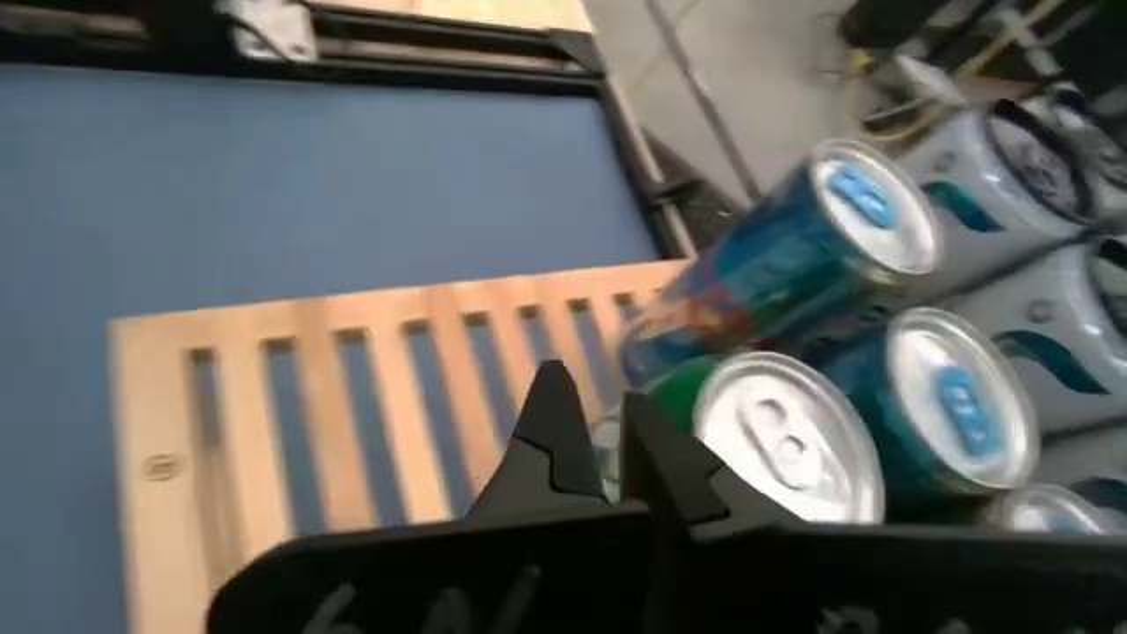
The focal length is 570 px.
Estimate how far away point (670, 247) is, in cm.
55.4
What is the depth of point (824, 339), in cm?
19.2
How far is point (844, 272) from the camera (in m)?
0.175
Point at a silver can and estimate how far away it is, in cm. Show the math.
Pixel: (995, 169)
Endpoints: (945, 124), (1012, 266)
Apparent size = sqrt((1012 - 945)^2 + (266 - 124)^2) = 157 px
Physical size ≈ 5.5 cm
Depth = focal length * physical size / apparent size = 570 * 5.5 / 157 = 20.0 cm
